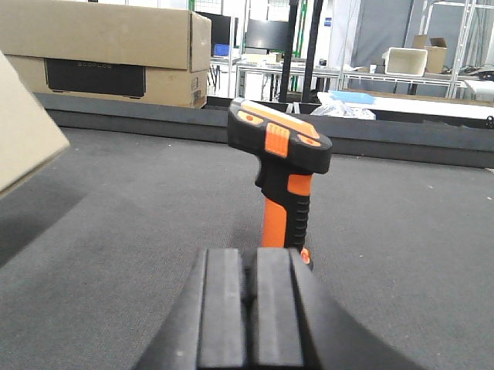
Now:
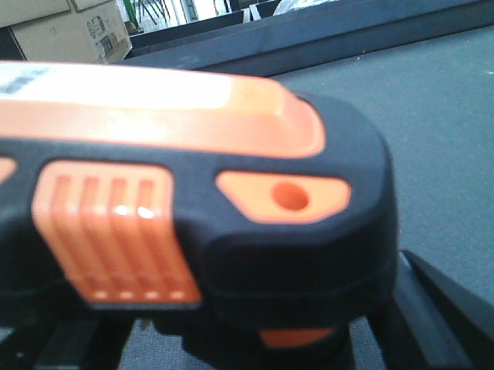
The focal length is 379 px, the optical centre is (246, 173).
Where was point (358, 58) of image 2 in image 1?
[357, 157]
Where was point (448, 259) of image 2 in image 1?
[361, 244]
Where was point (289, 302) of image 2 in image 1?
[303, 157]
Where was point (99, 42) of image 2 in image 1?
[193, 93]
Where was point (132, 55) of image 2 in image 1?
[206, 108]
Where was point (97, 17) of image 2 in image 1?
[196, 78]
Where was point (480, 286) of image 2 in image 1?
[370, 254]
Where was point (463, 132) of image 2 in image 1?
[397, 206]
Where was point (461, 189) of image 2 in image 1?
[382, 225]
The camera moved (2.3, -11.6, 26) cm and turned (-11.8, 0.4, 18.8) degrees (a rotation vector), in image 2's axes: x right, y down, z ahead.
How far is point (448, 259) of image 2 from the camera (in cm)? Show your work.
In image 1: (361, 244)
Lens distortion: small
Corrected for the turn = (361, 244) rotated by (11.8, -0.4, -18.8) degrees = (361, 127)
Shift in y = 127 - 259 = -132 px
Pixels from centre = 127 - 173 = -46 px
Depth = (focal length × move down - pixels from centre × move ahead) / shift = (379 × (-11.6) - (-46) × 26) / (-132) = (-4396.4 - (-1196)) / (-132) = -3200.4 / (-132) = 24.2 cm
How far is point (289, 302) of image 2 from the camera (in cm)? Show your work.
In image 1: (303, 157)
Lens distortion: small
Corrected for the turn = (303, 157) rotated by (11.8, -0.4, -18.8) degrees = (281, 60)
Shift in y = 60 - 302 = -242 px
Pixels from centre = 60 - 173 = -113 px
Depth = (focal length × move down - pixels from centre × move ahead) / shift = (379 × (-11.6) - (-113) × 26) / (-242) = (-4396.4 - (-2938)) / (-242) = -1458.4 / (-242) = 6.0 cm
